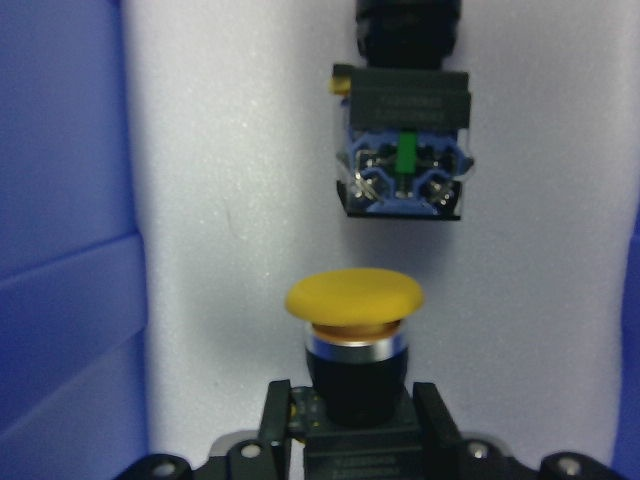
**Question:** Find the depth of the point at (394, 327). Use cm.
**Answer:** Approximately 13.1 centimeters.

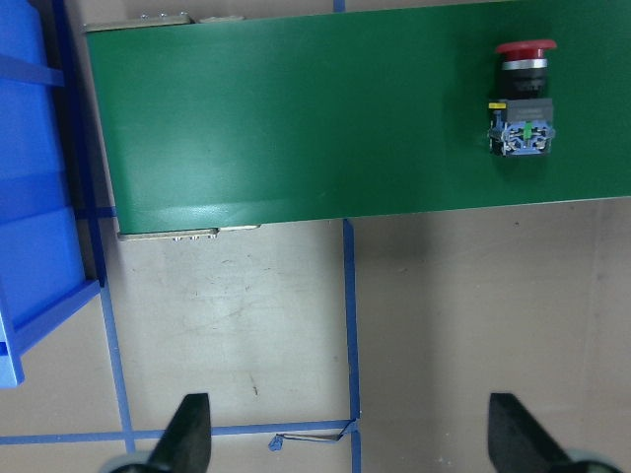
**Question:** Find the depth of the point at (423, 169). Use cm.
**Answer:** Approximately 35.6 centimeters.

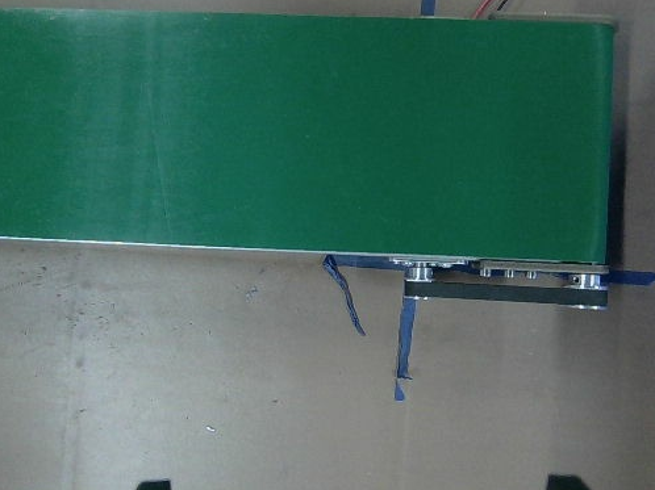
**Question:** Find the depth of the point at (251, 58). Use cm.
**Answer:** Approximately 39.3 centimeters.

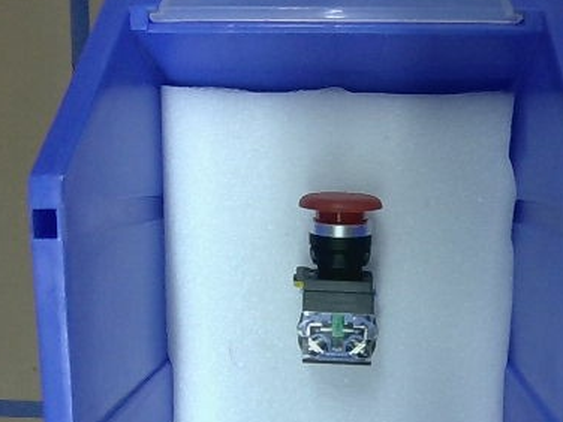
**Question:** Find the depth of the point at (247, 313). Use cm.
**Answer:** Approximately 34.9 centimeters.

